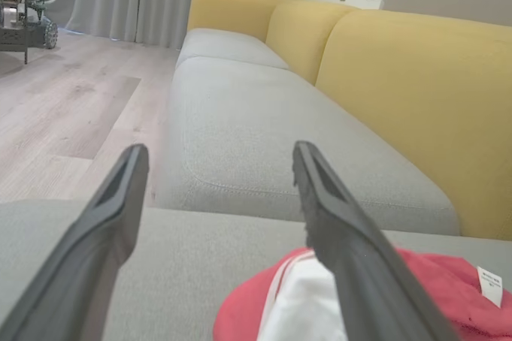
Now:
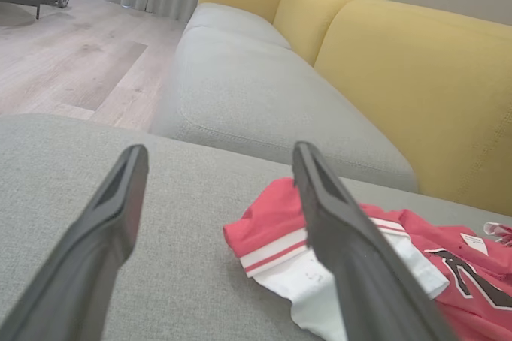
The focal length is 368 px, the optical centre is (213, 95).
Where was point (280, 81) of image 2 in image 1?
[289, 112]
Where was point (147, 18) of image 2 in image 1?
[138, 49]
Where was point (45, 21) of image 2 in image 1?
[34, 65]
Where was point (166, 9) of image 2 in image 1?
[156, 38]
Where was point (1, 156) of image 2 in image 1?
out of view
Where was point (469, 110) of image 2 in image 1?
[504, 129]
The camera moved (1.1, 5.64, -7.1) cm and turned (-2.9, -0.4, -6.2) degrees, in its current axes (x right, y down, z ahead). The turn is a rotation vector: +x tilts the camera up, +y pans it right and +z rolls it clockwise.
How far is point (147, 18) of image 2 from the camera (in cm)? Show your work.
In image 1: (138, 49)
Lens distortion: small
Without the rotation = (138, 49) rotated by (2.9, 0.4, 6.2) degrees = (147, 22)
Disparity in y = 22 - 18 = 4 px, too small to triangulate
Depth by eye ≈ 297.5 cm
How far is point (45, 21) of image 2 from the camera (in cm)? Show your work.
In image 1: (34, 65)
Lens distortion: small
Without the rotation = (34, 65) rotated by (2.9, 0.4, 6.2) degrees = (41, 27)
Disparity in y = 27 - 21 = 6 px, too small to triangulate
Depth by eye ≈ 215.8 cm
